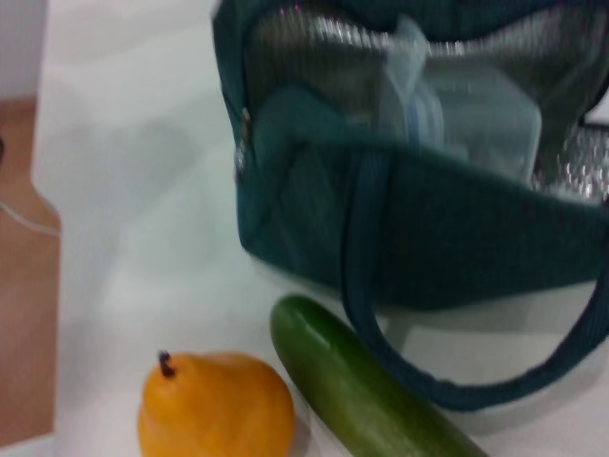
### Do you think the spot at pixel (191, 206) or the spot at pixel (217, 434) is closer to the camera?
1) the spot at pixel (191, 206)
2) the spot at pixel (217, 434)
2

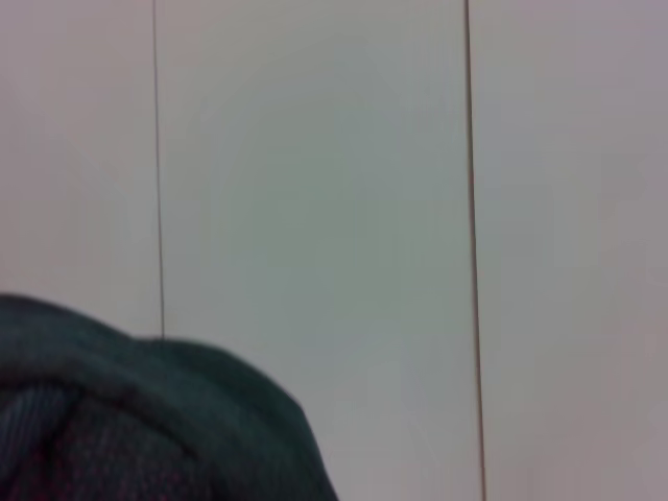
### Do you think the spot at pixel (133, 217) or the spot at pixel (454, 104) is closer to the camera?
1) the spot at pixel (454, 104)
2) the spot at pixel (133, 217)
1

